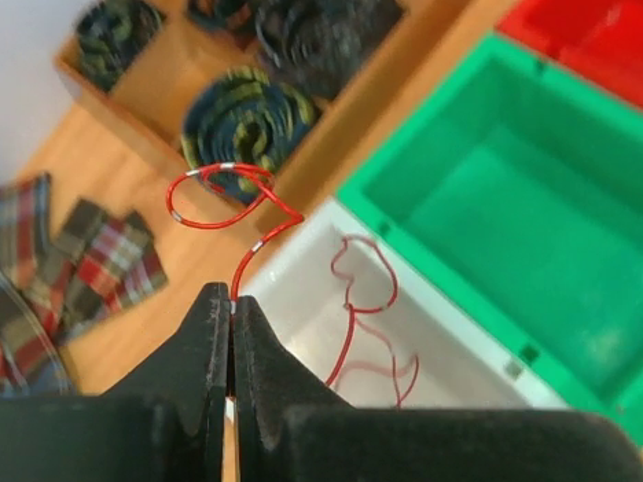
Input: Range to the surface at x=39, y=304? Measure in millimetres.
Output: 450
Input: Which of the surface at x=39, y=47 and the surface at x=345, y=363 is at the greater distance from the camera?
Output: surface at x=39, y=47
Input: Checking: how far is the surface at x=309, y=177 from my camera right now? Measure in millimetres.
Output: 392
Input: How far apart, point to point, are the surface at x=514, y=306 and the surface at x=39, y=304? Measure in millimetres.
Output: 347
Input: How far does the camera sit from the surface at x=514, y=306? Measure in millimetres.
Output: 354
